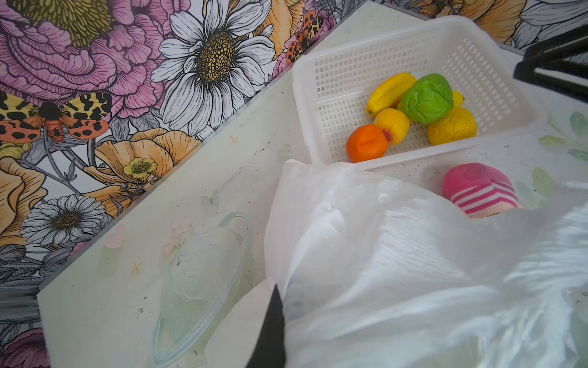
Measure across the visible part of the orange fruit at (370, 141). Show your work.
True size ≈ 7.1 cm
Opposite edges: (346, 147), (386, 138)
Apparent size = √((386 - 346)² + (147 - 138)²) = 41 px
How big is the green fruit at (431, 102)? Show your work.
True size ≈ 7.2 cm
Opposite edges: (414, 84), (444, 116)
Apparent size = √((444 - 414)² + (116 - 84)²) = 44 px
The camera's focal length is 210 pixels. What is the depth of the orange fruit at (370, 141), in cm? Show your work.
Depth = focal length · true size / apparent size = 210 · 7.1 / 41 = 36.4 cm
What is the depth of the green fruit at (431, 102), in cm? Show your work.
Depth = focal length · true size / apparent size = 210 · 7.2 / 44 = 34.4 cm
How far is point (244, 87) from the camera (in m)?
0.55
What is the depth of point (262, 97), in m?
0.56
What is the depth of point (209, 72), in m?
0.46
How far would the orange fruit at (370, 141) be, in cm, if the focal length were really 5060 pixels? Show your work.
Depth = focal length · true size / apparent size = 5060 · 7.1 / 41 = 876.2 cm
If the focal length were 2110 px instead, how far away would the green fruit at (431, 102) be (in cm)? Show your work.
Depth = focal length · true size / apparent size = 2110 · 7.2 / 44 = 345.3 cm
